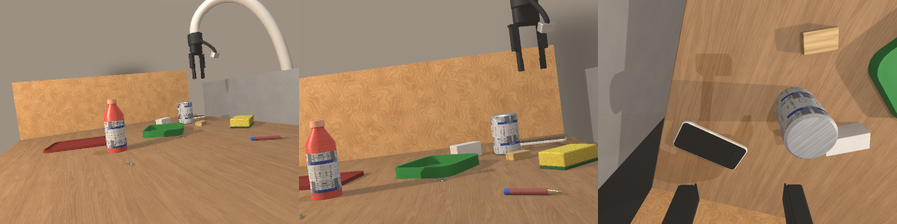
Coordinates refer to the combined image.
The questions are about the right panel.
Q1. what depth is the phone near 709,145 at
A1. 371 mm

Q2. The phone near 709,145 from the block near 819,40, distance?
A2. 277 mm

Q3. How far off is the block near 819,40 from whoever took this picture?
A3. 266 mm

Q4. Tell me: the point at 776,186 or the point at 796,115, which is nearer the camera?
A4. the point at 796,115

